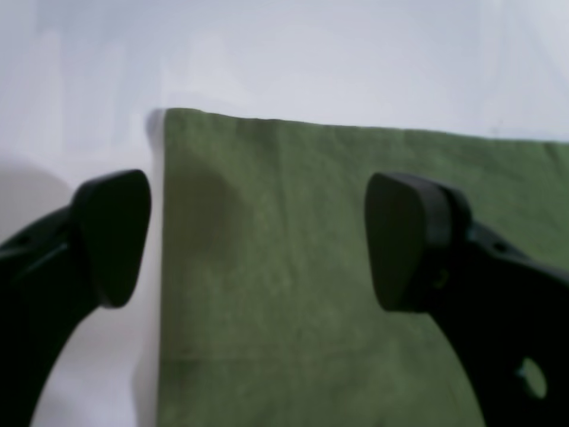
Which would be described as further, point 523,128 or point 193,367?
point 523,128

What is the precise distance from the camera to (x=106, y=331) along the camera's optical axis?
12.8 centimetres

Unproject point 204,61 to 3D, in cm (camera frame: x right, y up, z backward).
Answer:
(-4.3, 8.2, -17.1)

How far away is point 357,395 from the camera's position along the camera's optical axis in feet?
0.455

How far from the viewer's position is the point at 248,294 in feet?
0.466

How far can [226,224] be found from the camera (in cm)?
14.9

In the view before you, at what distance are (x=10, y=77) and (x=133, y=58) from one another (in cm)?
6.0

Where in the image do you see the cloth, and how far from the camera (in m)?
(292, 237), 0.152 m

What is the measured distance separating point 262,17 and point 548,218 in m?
0.191

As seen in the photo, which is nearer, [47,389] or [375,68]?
[47,389]

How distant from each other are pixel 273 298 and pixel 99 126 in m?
0.117

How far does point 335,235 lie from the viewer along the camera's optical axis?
15.6 centimetres

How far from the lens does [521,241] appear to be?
17.2cm

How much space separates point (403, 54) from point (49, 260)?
20.3cm

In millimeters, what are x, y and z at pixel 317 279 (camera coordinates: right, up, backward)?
(15, -30, -149)

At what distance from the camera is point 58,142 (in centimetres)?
14.6

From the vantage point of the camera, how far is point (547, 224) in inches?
7.00
